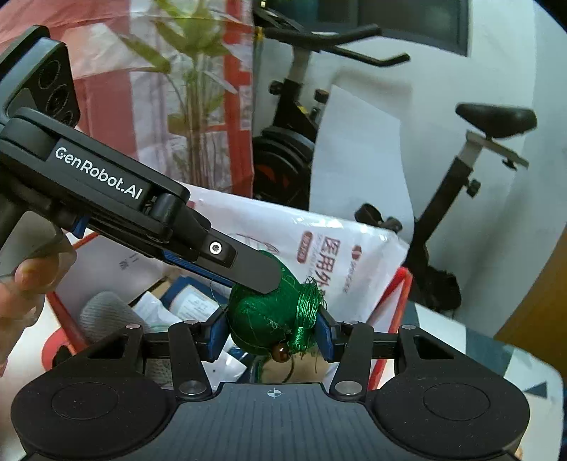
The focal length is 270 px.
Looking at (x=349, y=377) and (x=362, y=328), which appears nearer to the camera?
(x=349, y=377)

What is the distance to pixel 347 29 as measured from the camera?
0.799m

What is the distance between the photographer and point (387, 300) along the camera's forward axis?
0.217 m

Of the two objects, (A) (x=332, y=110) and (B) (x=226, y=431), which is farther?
(A) (x=332, y=110)

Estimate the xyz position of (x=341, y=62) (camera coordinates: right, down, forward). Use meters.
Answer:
(0.268, -0.723, 0.828)

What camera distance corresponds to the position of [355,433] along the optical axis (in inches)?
1.77

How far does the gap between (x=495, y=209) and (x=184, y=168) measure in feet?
3.491

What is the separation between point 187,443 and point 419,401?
5.5 centimetres

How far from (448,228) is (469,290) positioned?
261 millimetres

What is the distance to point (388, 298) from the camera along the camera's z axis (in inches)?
8.66

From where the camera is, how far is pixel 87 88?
13.82 inches

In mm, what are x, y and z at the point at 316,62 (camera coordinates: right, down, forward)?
(179, -756, 883)

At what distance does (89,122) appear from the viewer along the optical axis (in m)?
0.393

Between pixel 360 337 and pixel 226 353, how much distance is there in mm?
169

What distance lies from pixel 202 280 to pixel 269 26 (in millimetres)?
743

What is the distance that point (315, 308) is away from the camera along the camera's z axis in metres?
0.134

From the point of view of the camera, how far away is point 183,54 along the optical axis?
48.0cm

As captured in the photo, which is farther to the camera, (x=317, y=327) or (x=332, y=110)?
(x=332, y=110)

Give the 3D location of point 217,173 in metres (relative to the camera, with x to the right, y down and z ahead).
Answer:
(-0.162, -0.216, 0.746)

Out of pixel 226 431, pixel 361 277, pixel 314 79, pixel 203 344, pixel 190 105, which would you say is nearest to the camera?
pixel 226 431

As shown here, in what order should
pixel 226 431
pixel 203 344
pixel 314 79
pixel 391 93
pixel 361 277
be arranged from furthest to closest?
pixel 314 79
pixel 391 93
pixel 361 277
pixel 203 344
pixel 226 431

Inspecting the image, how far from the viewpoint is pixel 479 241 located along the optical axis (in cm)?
80.6

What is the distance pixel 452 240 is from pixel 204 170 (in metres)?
0.949
